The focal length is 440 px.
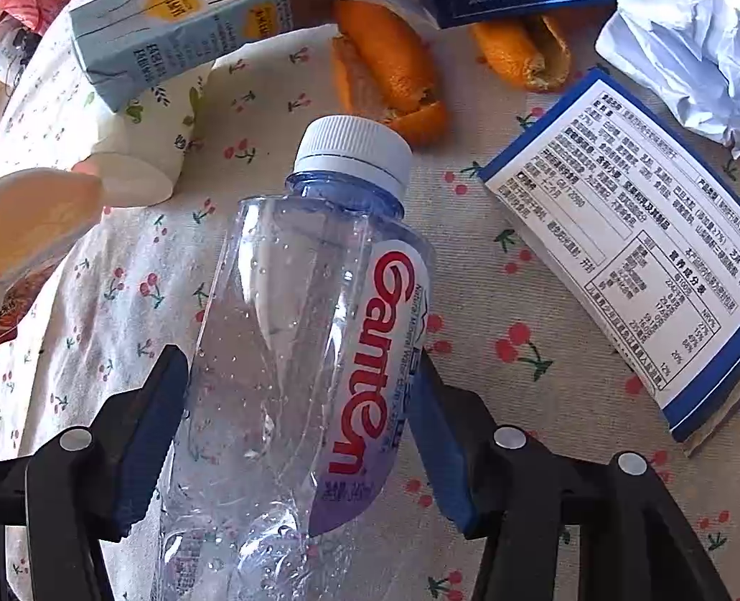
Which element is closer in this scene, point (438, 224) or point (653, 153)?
point (653, 153)

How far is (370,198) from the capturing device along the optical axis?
0.11m

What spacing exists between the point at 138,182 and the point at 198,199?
1.15 inches

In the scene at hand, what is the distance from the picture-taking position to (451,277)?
139 mm

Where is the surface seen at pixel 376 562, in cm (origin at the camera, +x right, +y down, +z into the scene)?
(0.5, 8.4, 12.4)

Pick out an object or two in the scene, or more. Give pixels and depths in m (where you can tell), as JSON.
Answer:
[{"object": "flat labelled box", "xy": [647, 249], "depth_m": 0.100}, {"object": "clear plastic water bottle", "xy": [295, 350]}]

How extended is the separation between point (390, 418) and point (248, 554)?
48 millimetres

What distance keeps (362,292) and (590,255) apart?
0.06 metres

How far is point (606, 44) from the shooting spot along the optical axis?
0.11m

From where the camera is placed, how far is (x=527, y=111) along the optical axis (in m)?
0.14

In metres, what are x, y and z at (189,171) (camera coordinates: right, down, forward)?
(-0.087, -0.063, 0.196)

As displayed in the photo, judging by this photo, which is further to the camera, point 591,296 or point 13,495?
point 591,296

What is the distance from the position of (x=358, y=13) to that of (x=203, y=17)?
0.07 metres

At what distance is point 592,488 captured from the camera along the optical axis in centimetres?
7.4

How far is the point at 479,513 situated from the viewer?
0.232ft

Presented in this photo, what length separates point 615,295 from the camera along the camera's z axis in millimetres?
102

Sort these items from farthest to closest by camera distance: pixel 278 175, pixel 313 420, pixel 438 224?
pixel 278 175, pixel 438 224, pixel 313 420

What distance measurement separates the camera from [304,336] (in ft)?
0.32
